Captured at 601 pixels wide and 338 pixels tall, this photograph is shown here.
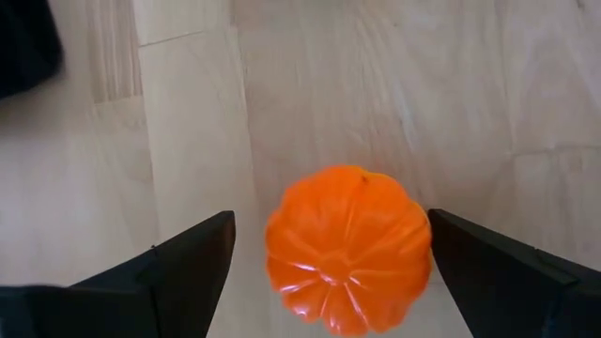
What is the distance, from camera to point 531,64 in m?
0.101

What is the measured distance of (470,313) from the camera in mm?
83

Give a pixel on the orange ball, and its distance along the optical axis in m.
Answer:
[347, 246], 0.081 m

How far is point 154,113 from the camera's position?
133 millimetres

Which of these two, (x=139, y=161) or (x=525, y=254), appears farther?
(x=139, y=161)

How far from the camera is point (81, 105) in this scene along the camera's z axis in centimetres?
14.1

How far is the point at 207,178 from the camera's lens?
0.423 feet

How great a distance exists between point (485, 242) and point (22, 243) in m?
0.204

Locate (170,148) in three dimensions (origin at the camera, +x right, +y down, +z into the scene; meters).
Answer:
(-0.057, -0.009, 0.132)

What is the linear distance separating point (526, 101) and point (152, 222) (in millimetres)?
154

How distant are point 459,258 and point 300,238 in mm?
46

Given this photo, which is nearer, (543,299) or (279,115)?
(543,299)

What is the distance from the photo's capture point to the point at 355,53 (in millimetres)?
114

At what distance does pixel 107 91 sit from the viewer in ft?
0.452

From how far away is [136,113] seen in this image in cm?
13.5

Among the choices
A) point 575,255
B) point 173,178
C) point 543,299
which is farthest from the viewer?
point 173,178

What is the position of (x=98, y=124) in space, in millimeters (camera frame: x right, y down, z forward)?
(-94, -21, 140)

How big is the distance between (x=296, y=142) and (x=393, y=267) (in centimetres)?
6.0
